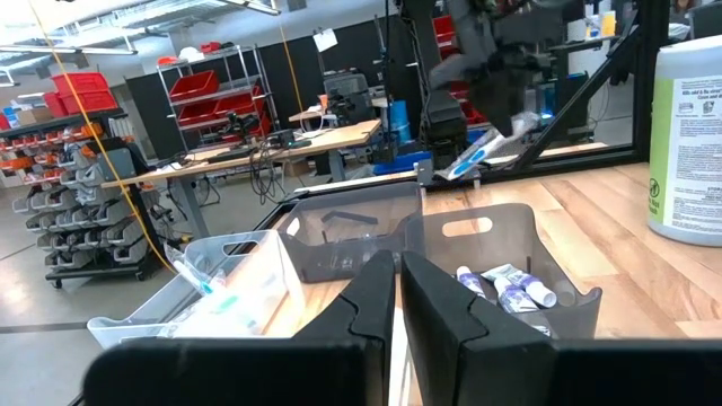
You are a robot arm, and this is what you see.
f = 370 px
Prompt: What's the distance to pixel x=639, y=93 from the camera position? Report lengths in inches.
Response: 25.1in

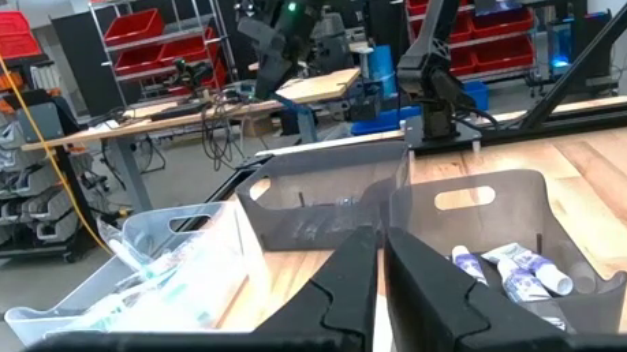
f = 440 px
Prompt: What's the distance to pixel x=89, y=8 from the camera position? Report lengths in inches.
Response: 198.0in

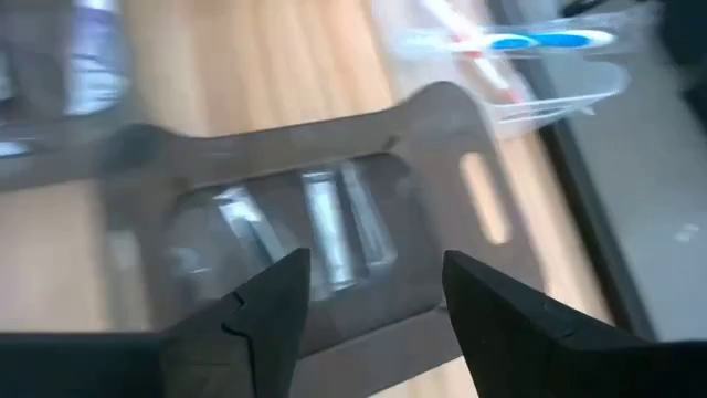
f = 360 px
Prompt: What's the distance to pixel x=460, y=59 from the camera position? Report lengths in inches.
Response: 11.3in

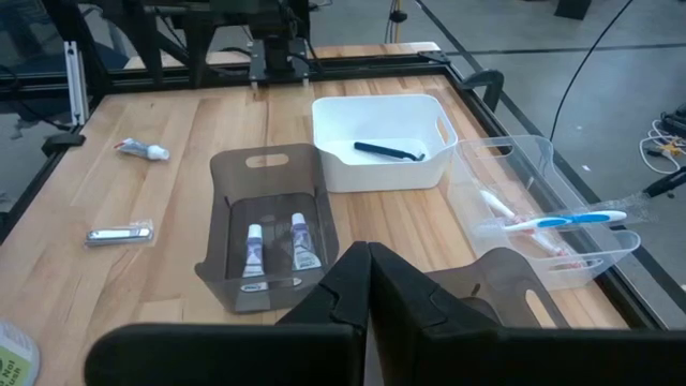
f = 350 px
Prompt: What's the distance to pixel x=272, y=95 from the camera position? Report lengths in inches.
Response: 27.9in

